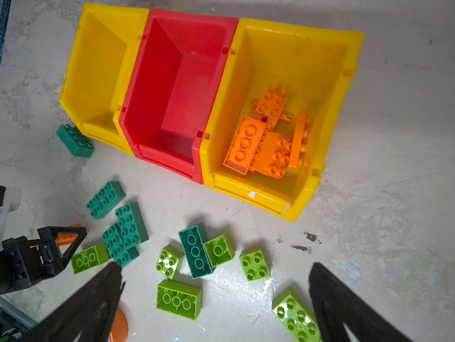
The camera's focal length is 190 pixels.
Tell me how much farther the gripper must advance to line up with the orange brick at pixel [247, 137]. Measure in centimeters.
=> 16.8cm.
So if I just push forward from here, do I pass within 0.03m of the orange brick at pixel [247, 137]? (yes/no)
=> No.
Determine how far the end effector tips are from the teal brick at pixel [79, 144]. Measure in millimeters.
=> 356mm.
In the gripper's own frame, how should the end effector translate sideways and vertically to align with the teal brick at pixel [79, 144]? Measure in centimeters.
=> Left 23.8cm / down 3.1cm.
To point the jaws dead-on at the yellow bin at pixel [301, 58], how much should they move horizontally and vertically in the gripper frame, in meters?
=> Right 0.099m / up 0.093m.
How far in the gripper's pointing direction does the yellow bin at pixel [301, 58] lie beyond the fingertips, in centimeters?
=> 18.1cm.
